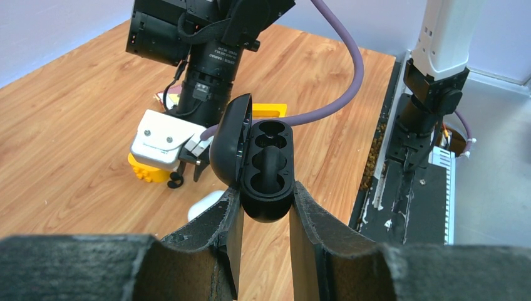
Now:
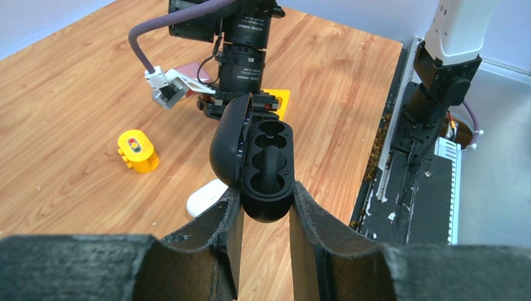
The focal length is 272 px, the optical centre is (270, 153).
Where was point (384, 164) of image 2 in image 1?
[380, 173]
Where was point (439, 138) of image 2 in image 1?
[433, 147]
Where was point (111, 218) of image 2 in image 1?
[115, 230]
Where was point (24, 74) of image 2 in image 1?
[34, 94]
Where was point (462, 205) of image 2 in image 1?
[457, 212]
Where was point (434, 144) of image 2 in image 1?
[429, 153]
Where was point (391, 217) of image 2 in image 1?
[387, 225]
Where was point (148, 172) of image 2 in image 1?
[151, 185]
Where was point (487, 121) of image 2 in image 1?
[480, 129]
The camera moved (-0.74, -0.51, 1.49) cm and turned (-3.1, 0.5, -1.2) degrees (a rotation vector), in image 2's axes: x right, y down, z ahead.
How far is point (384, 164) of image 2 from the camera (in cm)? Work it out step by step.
Same point in image 1: (380, 173)
Lens distortion: small
Without the rotation = (380, 173) rotated by (3.1, -0.5, 1.2) degrees = (377, 160)
Disparity in x = 377 − 384 = -7 px, too small to triangulate
Depth ≈ 44.8 cm
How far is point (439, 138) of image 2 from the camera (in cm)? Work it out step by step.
Same point in image 1: (433, 147)
Lens distortion: small
Without the rotation = (433, 147) rotated by (3.1, -0.5, 1.2) degrees = (430, 136)
Disparity in x = 430 − 439 = -9 px, too small to triangulate
Depth ≈ 49.0 cm
